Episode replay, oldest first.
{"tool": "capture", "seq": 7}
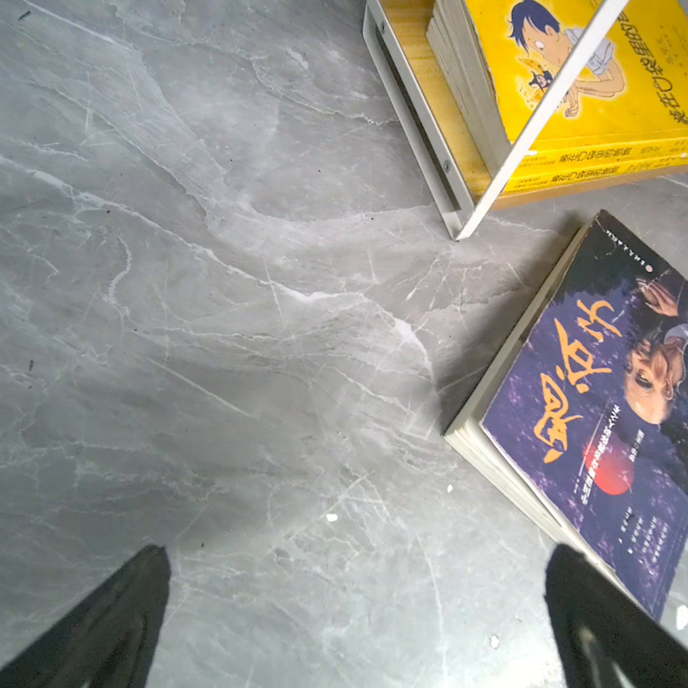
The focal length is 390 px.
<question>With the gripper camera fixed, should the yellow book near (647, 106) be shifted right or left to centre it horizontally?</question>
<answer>left</answer>
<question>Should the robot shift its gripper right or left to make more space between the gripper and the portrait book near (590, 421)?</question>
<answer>left</answer>
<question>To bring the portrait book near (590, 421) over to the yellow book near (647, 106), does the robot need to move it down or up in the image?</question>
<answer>up</answer>
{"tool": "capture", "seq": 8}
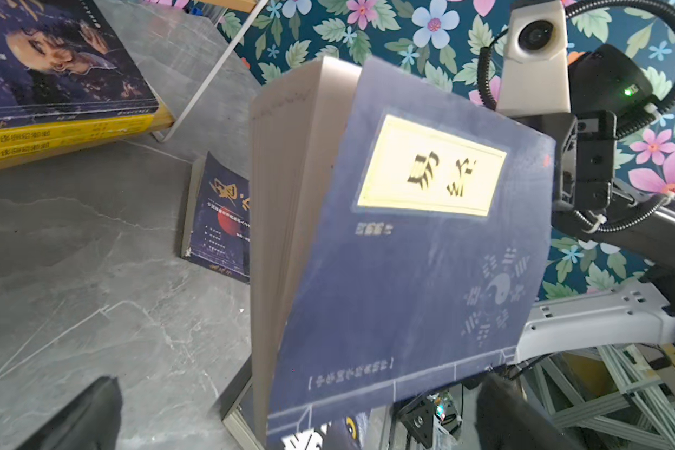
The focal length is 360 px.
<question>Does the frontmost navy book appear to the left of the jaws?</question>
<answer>nope</answer>
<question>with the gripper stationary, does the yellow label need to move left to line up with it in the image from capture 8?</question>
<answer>yep</answer>
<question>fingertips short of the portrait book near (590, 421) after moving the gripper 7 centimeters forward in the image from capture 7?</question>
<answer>yep</answer>
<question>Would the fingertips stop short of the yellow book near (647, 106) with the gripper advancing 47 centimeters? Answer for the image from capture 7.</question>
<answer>nope</answer>
